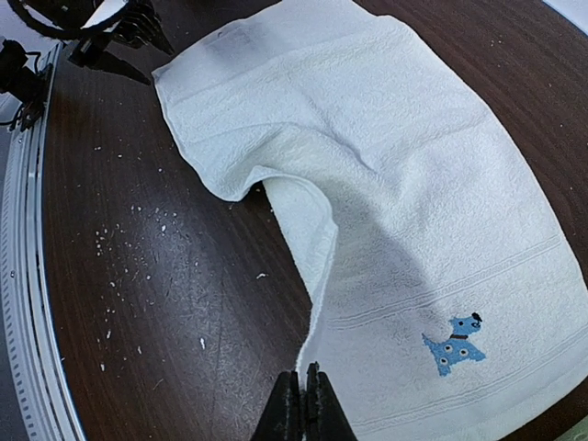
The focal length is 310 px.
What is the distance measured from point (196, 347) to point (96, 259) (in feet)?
0.479

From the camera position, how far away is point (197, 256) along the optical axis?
0.771 ft

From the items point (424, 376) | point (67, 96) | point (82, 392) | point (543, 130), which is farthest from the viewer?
point (67, 96)

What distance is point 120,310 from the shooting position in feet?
0.777

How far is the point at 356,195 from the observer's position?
0.213 meters

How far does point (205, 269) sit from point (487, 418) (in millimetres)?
228

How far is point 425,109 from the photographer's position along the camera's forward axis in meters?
0.228

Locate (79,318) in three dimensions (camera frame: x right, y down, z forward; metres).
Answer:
(-0.219, 0.099, 0.247)

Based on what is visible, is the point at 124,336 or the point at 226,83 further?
the point at 226,83

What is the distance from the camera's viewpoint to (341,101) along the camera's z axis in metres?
0.249

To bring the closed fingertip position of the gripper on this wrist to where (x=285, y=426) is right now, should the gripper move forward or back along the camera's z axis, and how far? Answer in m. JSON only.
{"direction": "back", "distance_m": 0.030}

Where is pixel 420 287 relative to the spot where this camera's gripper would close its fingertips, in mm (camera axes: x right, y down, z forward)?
(76, -11, 94)

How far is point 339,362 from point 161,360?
140mm

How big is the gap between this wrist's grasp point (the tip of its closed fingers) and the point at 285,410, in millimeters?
25

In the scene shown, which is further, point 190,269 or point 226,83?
point 226,83

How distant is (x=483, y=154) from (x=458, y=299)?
4.36 inches

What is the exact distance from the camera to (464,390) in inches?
6.15

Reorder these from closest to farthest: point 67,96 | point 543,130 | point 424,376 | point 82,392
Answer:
1. point 424,376
2. point 543,130
3. point 82,392
4. point 67,96

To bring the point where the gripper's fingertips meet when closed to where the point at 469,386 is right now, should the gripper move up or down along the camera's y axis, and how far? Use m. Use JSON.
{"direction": "down", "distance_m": 0.051}

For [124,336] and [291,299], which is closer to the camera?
[291,299]

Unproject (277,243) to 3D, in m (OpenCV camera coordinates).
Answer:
(-0.015, 0.017, 0.223)

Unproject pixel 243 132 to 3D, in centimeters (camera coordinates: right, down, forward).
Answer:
(-4.5, -7.1, 24.7)

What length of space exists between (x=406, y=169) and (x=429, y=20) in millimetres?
190

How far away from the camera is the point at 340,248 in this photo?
20.4cm

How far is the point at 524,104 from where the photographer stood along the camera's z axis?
209 mm

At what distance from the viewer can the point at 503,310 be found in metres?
0.167

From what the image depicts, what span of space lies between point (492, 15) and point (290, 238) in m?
0.329
